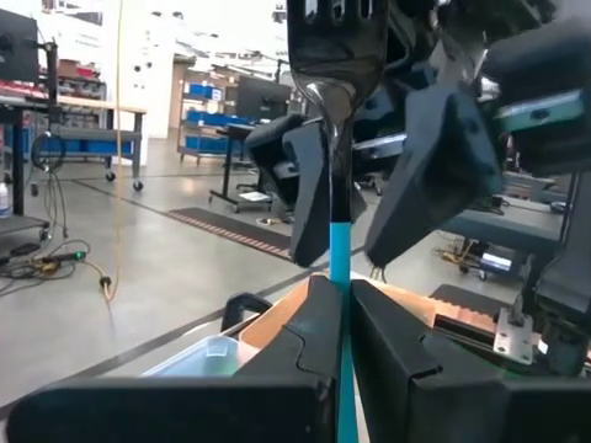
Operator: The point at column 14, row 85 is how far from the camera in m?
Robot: approx. 2.67 m
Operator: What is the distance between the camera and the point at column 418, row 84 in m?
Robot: approx. 0.20 m
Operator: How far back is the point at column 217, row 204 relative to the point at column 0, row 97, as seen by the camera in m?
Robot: approx. 2.17 m
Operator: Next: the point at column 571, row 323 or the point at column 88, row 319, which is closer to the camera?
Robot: the point at column 571, row 323
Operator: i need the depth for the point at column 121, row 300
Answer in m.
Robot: approx. 2.31 m
